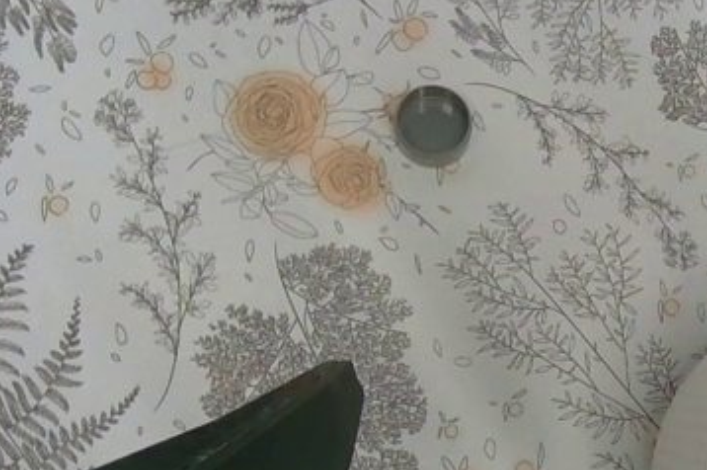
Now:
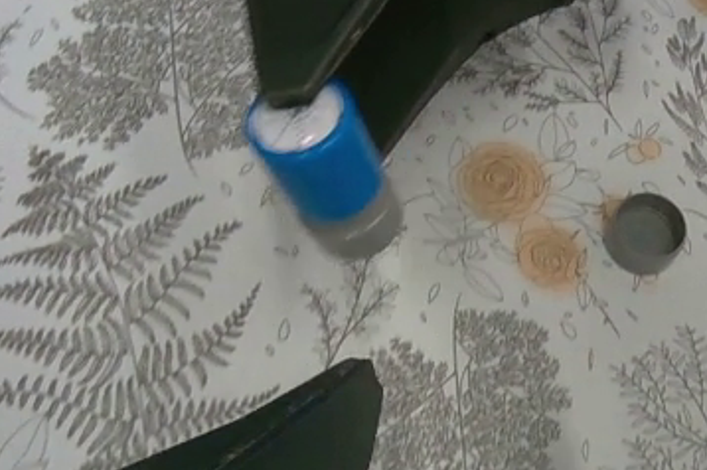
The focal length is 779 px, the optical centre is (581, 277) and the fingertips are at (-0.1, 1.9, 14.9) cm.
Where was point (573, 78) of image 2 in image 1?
out of view
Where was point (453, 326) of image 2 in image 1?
[279, 276]
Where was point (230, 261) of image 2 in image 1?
[38, 286]
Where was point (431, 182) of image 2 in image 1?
[206, 138]
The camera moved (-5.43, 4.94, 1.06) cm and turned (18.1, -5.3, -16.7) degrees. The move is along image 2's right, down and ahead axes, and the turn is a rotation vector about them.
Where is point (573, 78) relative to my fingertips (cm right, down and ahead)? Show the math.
Same point in image 1: out of view, so can't triangulate
Estimated depth ≈ 37.0 cm
Right of the camera = (x − centre x) × depth ÷ focal length = (573 − 581) × 37.0 ÷ 779 = -0.4 cm
Down from the camera = (y − centre y) × depth ÷ focal length = (78 − 277) × 37.0 ÷ 779 = -9.5 cm
Offset = (right, down, depth) − fingertips = (-0.4, -9.5, 37.0) − (-0.1, 1.9, 14.9) = (-0.3, -11.4, 22.1) cm
If I closed now, would that point be between the fingertips? no
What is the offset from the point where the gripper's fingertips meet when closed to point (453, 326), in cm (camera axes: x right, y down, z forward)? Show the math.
Same point in image 1: (279, 276)
Lens distortion: small
With the camera's turn undone = (279, 276) rotated by (-18.1, 5.3, 16.7) degrees = (327, 444)
Disparity in x = 327 − 453 = -126 px
Pixels from centre = 327 − 581 = -254 px
Depth = (focal length × move right − pixels from centre × move ahead) ÷ disparity = (779 × (-5.43) − (-254) × 1.06) ÷ (-126) = (-4229.97 − (-269.24)) ÷ (-126) = -3960.73 ÷ (-126) = 31.4 cm
Right of the camera = (x − centre x) × depth ÷ focal length = (453 − 581) × 31.4 ÷ 779 = -5.2 cm
Down from the camera = (y − centre y) × depth ÷ focal length = (326 − 277) × 31.4 ÷ 779 = 2.0 cm
Offset = (right, down, depth) − fingertips = (-5.2, 2.0, 31.4) − (-0.1, 1.9, 14.9) = (-5.1, 0.1, 16.5) cm
If I closed now, would that point be between the fingertips? no
